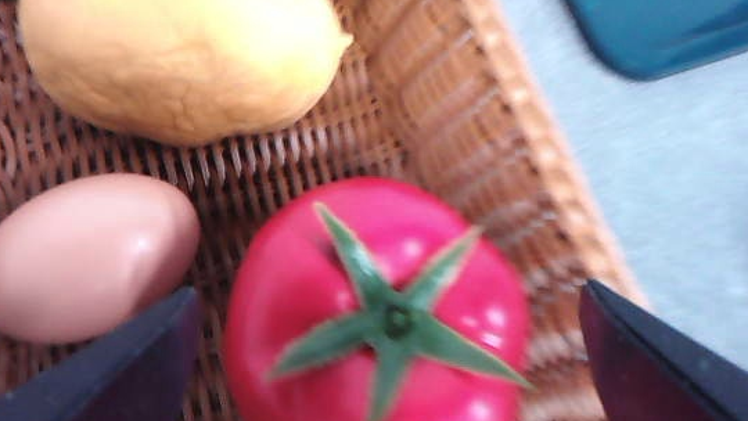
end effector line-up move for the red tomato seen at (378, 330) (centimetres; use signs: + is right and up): [-0.4, -1.7]
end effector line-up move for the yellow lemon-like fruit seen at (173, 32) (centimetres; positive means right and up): [-6.3, 4.0]
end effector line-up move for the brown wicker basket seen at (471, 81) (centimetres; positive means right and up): [2.4, 2.1]
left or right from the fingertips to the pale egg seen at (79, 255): left
